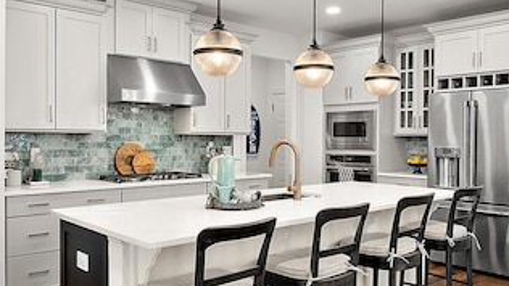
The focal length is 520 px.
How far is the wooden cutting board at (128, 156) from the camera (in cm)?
516.4
